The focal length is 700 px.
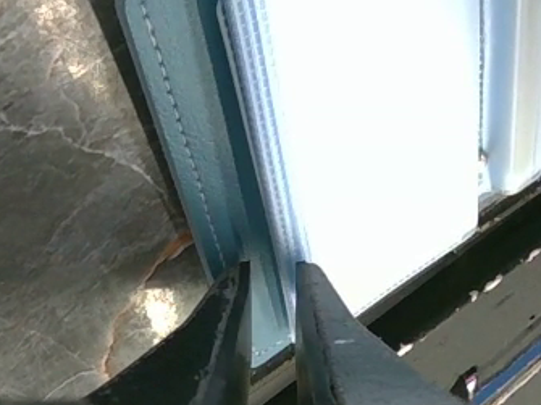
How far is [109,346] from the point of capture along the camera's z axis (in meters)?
0.14

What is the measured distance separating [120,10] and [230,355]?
0.05 m

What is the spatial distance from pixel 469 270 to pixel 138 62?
0.515ft

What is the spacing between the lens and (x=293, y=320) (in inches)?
6.18

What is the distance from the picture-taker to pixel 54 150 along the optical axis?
114 millimetres

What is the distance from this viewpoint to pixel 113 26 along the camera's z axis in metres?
0.11

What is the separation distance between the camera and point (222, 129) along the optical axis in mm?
128

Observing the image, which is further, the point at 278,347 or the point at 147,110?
the point at 278,347

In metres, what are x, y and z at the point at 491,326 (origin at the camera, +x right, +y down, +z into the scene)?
(0.079, 0.045, 0.250)

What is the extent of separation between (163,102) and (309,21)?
1.10 inches

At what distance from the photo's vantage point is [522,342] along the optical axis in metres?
0.27

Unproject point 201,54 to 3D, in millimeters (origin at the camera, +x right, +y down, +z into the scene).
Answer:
(-12, -25, 118)

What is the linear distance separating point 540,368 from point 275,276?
18.4cm

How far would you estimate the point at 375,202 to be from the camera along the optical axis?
151 mm

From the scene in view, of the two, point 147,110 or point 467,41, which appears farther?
point 467,41

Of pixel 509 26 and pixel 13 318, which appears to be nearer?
pixel 13 318

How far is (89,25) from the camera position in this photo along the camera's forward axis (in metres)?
0.11

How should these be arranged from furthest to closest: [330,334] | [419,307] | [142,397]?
[419,307] → [330,334] → [142,397]

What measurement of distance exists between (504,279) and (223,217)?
0.447 ft

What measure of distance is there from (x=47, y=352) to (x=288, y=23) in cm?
7.6

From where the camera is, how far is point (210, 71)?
121 millimetres

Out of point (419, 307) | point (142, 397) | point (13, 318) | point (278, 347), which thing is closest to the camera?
point (142, 397)

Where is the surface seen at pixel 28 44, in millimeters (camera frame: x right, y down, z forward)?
(-36, -23, 104)
